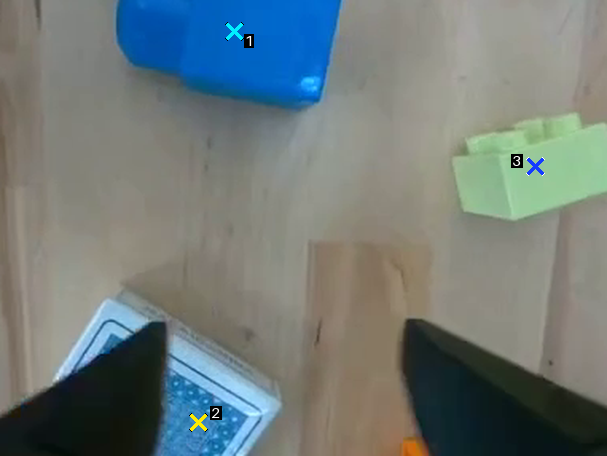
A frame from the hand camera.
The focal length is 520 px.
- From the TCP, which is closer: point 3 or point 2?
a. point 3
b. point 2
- b. point 2
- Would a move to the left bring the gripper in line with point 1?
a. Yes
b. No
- a. Yes
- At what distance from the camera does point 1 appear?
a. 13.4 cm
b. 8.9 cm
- a. 13.4 cm
